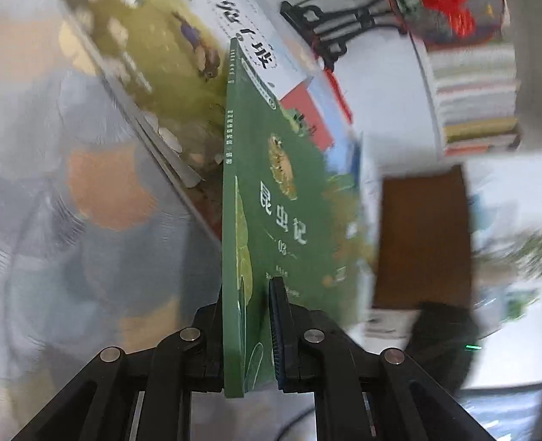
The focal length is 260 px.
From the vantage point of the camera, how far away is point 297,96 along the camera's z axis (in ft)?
0.879

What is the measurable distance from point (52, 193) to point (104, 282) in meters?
0.054

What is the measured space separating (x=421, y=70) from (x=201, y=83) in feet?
1.465

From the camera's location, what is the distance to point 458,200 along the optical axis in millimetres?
539

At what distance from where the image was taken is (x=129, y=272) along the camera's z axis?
0.127m

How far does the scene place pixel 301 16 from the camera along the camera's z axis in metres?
0.318

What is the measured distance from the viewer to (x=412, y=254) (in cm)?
56.6

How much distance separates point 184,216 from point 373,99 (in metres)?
0.492

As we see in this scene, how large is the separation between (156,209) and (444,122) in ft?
2.179

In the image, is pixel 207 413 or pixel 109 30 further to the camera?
pixel 207 413

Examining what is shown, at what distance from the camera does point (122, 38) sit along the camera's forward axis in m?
0.113

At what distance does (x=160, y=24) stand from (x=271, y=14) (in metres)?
0.218

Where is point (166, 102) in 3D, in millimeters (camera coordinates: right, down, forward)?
(-64, -73, 141)

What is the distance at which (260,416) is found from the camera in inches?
8.17

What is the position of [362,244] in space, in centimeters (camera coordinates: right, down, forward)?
(15.3, 3.9, 41.8)

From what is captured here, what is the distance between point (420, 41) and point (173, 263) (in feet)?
1.653

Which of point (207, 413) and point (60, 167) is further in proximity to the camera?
point (207, 413)

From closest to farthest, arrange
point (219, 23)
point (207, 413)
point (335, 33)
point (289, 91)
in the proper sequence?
1. point (207, 413)
2. point (219, 23)
3. point (289, 91)
4. point (335, 33)

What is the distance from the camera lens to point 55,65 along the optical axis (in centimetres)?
8.5

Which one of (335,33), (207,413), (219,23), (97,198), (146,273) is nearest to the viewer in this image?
(97,198)

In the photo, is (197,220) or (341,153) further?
(341,153)

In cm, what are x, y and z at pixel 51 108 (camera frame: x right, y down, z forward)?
(-11.1, -5.7, 8.8)

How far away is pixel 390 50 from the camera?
1.196 ft
